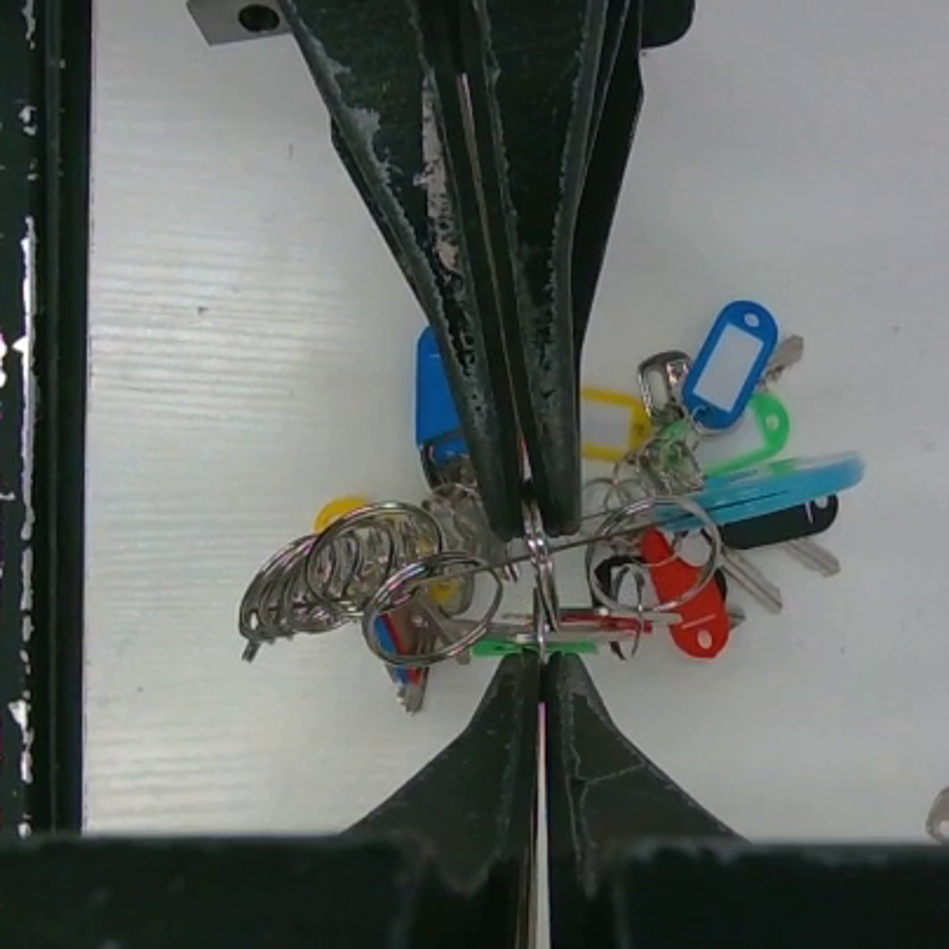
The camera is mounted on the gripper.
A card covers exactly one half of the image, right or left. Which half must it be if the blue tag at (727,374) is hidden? right
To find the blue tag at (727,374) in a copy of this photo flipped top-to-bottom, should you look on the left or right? right
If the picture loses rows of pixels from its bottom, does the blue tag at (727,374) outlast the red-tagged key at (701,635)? yes
